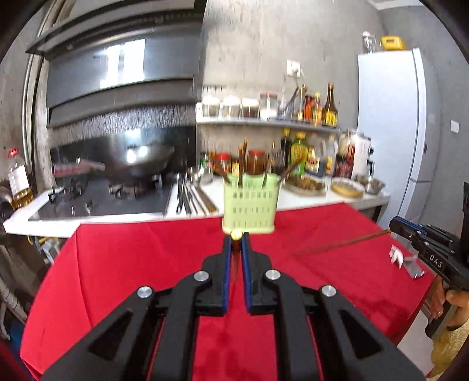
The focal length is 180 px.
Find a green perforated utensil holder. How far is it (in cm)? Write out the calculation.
Location: (249, 208)
Opposite edges: (251, 175), (251, 233)
Size in the image = 233 - 175 = 58 px
True size ≈ 15.4 cm
Depth = focal length * true size / size in the image = 180 * 15.4 / 58 = 47.8 cm
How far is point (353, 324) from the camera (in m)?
0.045
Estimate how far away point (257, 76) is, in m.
0.770
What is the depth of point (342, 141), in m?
0.830
